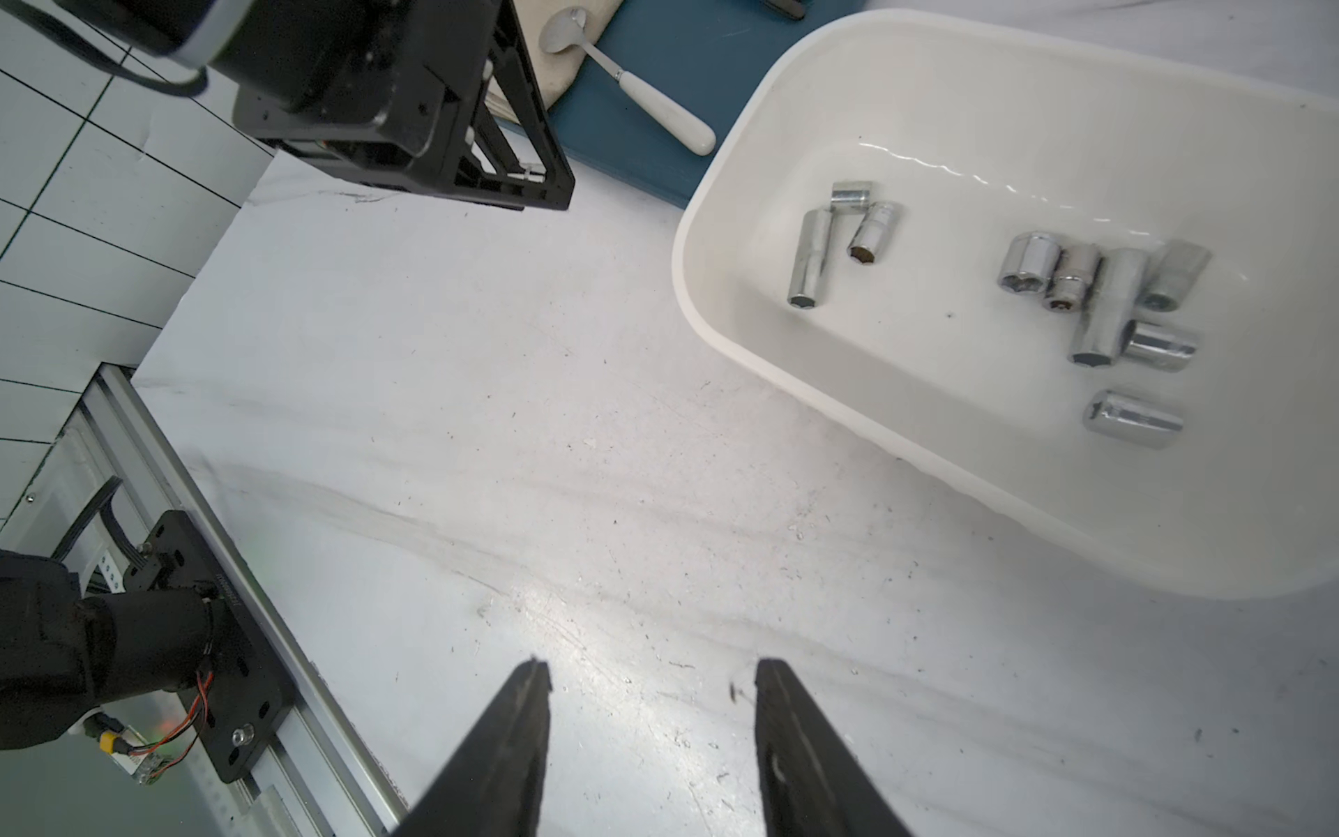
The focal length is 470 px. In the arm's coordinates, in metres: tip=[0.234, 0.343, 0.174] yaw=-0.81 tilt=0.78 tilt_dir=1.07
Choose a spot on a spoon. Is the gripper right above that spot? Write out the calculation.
Spoon: at (565, 30)
Where the gripper would land: (745, 609)
Offset right in the image ≈ -0.109 m
Offset up in the image ≈ 0.368 m
Image right, in the arm's axes = (cos(yaw), sin(yaw)) = (cos(-0.81), sin(-0.81)) = (0.689, -0.724)
Image up, in the arm's axes = (-sin(yaw), cos(yaw)) = (0.724, 0.689)
Move = offset right × image right + offset up × image up = -0.109 × (0.689, -0.724) + 0.368 × (0.724, 0.689) = (0.191, 0.332) m
Target = tip + move = (0.234, 0.343) + (0.191, 0.332) = (0.425, 0.675) m
Distance to move = √(0.191² + 0.332²) = 0.383 m
Lined up (within 0.02 m)? 0.383 ≥ 0.02, so no
